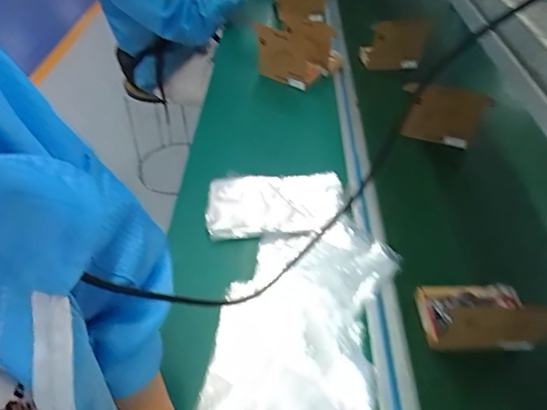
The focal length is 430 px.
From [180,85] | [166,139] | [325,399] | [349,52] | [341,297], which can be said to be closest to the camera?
[325,399]

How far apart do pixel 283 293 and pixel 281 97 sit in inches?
23.73

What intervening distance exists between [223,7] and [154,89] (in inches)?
18.18

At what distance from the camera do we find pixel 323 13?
1269 millimetres

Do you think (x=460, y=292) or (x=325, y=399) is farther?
(x=460, y=292)

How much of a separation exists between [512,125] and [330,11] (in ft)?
2.35

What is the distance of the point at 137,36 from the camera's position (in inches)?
56.06

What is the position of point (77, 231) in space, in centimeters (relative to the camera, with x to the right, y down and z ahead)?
(-9.6, 1.3, 20.9)

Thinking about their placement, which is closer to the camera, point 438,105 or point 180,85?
point 438,105

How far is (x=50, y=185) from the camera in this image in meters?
0.20

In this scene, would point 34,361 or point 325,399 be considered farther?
point 325,399

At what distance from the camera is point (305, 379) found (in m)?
0.50

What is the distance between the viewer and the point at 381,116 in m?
0.91

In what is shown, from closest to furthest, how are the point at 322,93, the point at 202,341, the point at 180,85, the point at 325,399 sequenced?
the point at 325,399 < the point at 202,341 < the point at 322,93 < the point at 180,85

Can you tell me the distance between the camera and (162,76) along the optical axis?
4.762ft

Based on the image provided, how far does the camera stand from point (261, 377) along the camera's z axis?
1.668 ft

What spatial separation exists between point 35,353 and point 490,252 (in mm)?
966

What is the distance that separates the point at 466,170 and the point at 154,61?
102.8 cm

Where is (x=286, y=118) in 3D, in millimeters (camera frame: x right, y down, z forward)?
(31, -211, 1043)

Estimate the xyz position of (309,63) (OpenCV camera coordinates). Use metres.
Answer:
(0.082, -0.326, 0.984)

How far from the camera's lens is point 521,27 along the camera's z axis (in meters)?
0.30

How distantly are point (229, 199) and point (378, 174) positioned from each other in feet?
1.43

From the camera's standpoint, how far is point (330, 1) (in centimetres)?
126.3
